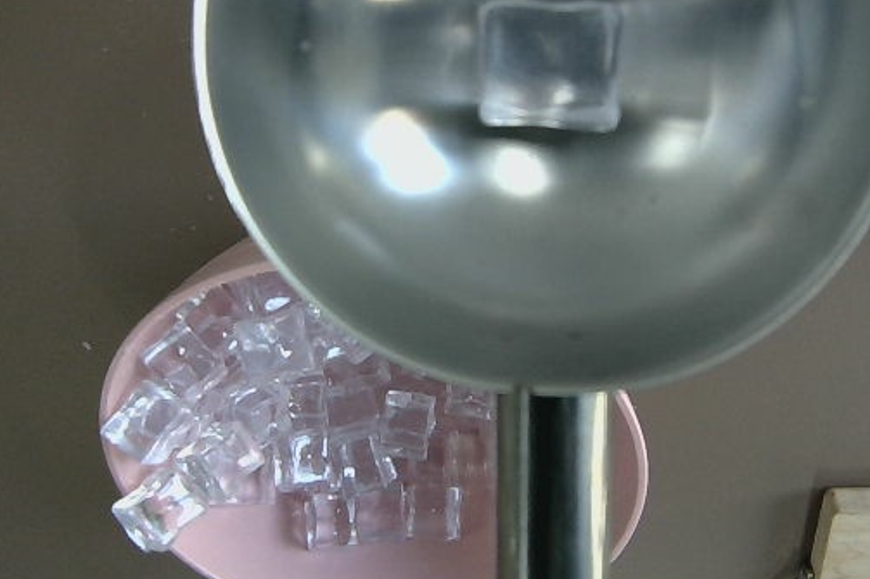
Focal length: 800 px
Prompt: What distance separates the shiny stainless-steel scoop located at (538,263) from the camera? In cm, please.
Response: 11.9 cm

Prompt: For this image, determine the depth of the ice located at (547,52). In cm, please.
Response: 12.4 cm

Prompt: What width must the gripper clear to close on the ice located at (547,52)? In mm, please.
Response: 21 mm

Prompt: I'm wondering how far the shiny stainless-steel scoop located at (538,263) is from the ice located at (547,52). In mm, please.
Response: 33 mm

